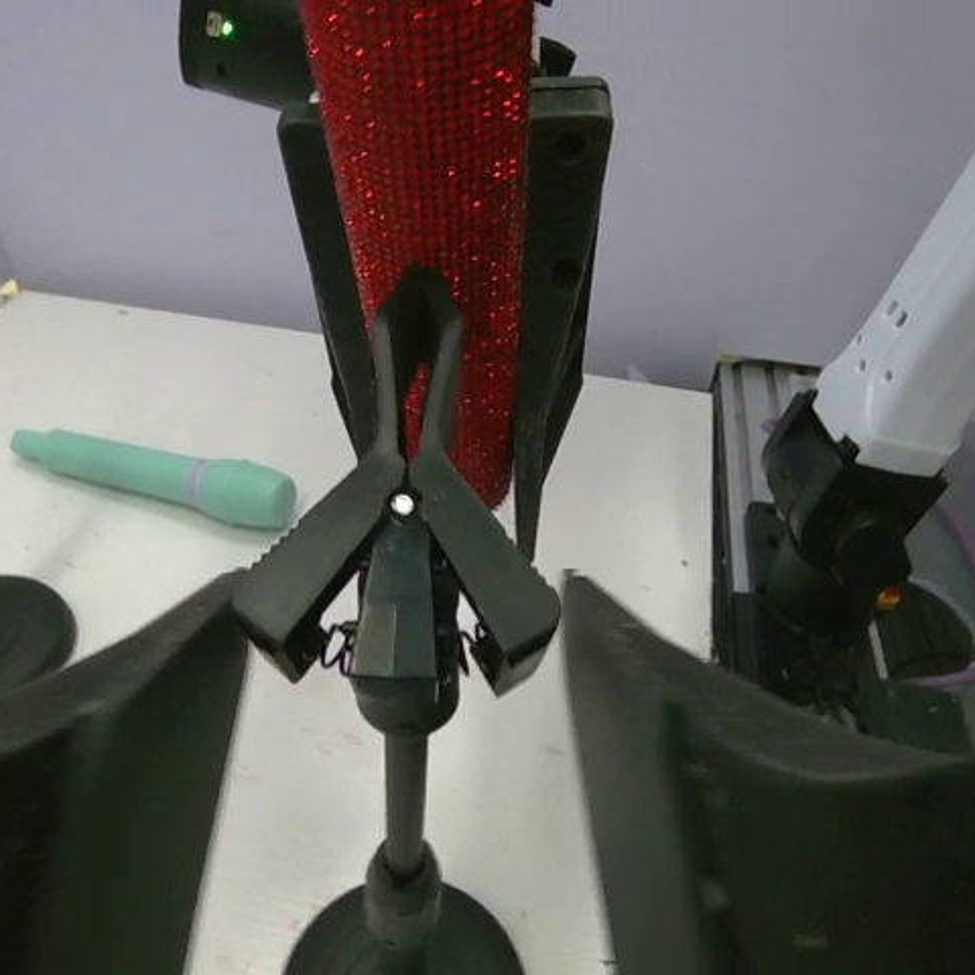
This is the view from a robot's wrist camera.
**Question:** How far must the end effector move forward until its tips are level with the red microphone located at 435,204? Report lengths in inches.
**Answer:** Approx. 2.2 inches.

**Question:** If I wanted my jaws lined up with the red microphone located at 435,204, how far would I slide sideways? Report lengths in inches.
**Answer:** 0.2 inches right to line up with the red microphone located at 435,204.

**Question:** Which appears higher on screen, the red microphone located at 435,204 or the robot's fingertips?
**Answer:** In the 2D image, the red microphone located at 435,204 appears higher than the robot's fingertips.

